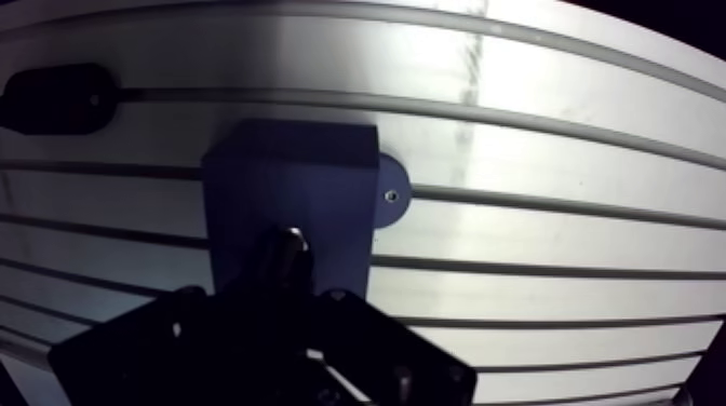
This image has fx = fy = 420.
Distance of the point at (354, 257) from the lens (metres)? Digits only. 0.179
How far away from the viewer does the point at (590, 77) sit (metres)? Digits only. 0.205
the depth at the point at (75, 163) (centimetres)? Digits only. 24.3
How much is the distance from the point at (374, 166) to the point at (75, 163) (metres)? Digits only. 0.224
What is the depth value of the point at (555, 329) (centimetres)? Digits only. 29.1
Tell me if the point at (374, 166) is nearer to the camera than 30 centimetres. yes
